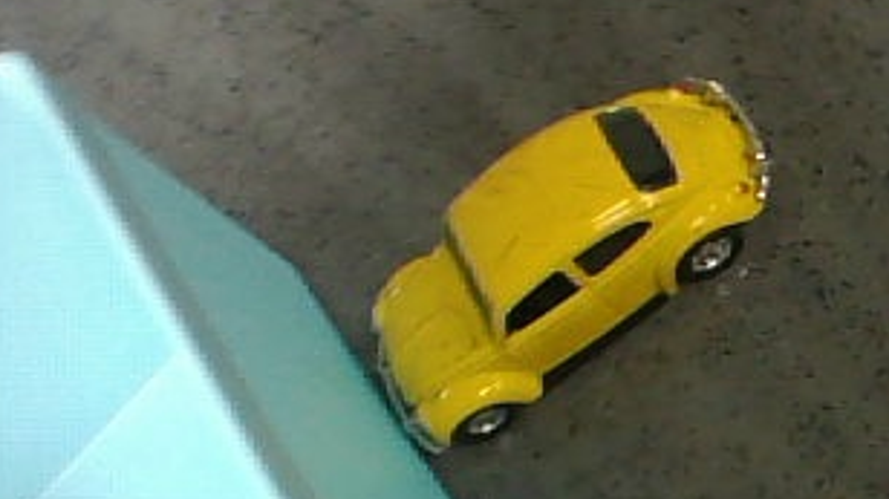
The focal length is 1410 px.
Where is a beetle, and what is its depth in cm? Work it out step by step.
Location: (572, 263)
Edges: (384, 376), (745, 118)
Apparent size = sqrt((745 - 384)**2 + (376 - 118)**2) = 444 px
Actual size ~ 11.2 cm
Depth = focal length * actual size / apparent size = 1410 * 11.2 / 444 = 35.6 cm
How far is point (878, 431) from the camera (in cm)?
31.7
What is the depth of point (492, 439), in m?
0.367
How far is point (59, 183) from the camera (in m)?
0.349
